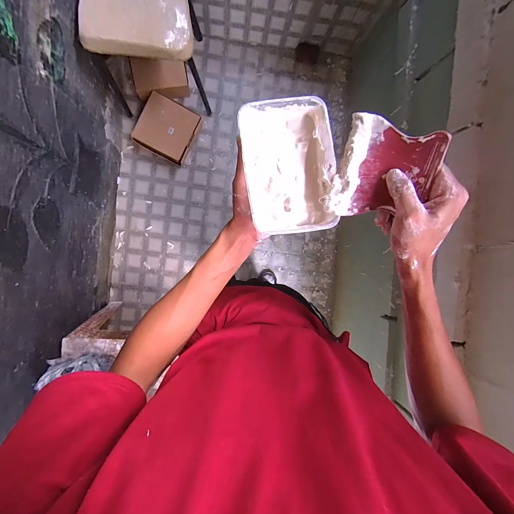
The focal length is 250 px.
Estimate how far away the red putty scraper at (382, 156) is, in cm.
29.1
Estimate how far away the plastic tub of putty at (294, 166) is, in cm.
33.1
